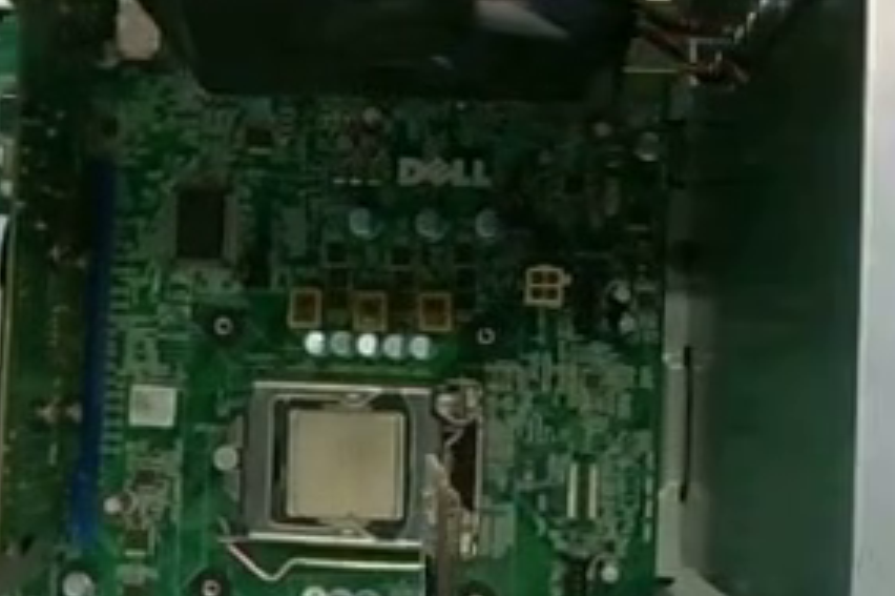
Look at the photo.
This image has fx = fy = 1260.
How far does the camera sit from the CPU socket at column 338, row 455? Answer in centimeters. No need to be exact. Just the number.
35
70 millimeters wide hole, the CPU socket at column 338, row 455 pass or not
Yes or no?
yes
